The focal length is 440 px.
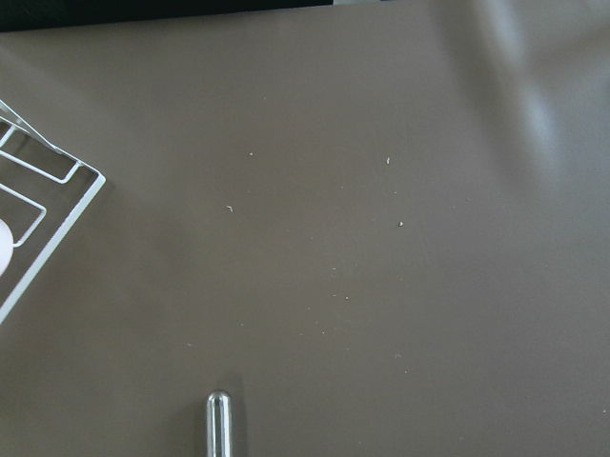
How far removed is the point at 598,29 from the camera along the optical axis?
1.786ft

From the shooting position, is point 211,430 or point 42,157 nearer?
point 211,430

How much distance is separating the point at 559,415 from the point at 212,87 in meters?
0.490

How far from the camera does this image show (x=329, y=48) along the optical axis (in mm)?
509

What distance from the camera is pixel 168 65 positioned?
0.489m

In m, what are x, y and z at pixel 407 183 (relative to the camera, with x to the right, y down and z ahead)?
(0.109, -0.051, 0.477)

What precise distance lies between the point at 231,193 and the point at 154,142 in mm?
98

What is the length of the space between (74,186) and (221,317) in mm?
199

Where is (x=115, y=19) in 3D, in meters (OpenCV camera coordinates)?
(-0.212, -0.237, 0.493)

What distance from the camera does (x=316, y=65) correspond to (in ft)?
1.649

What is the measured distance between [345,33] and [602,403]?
0.478m

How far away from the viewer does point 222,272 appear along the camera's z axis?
43.9cm

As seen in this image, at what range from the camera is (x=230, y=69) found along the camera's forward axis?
493 millimetres

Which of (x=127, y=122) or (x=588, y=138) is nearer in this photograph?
(x=127, y=122)

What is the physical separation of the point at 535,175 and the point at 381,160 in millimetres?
173

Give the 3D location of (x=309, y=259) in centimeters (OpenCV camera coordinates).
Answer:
(0.4, 2.9, 44.9)

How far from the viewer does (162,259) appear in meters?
0.438

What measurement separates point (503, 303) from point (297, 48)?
357mm

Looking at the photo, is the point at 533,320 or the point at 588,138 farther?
the point at 588,138

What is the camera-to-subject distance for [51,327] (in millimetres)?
415

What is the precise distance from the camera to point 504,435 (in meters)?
0.423

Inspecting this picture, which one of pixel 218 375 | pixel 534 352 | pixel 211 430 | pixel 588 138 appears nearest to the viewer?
pixel 211 430

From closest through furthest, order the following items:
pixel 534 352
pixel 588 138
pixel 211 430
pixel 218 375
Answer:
pixel 211 430 → pixel 218 375 → pixel 534 352 → pixel 588 138
